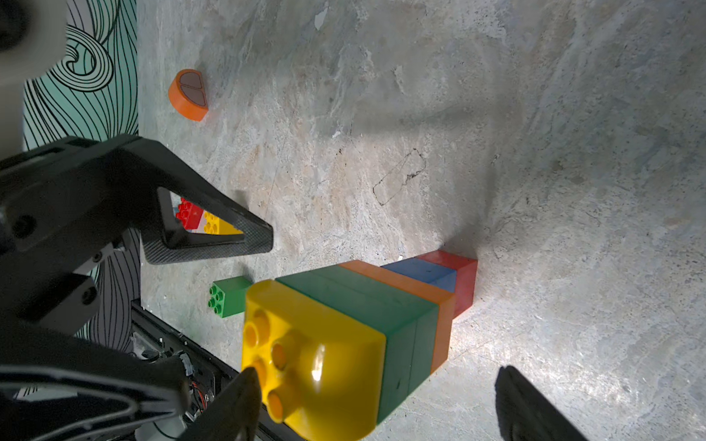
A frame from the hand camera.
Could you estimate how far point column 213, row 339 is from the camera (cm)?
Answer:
47.4 centimetres.
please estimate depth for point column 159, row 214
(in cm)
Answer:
16.9 centimetres.
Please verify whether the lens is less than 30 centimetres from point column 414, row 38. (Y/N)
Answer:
Y.
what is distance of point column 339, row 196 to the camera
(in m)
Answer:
0.299 metres.
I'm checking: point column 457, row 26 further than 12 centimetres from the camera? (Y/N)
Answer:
Y.
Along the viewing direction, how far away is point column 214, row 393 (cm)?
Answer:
45.4 centimetres.
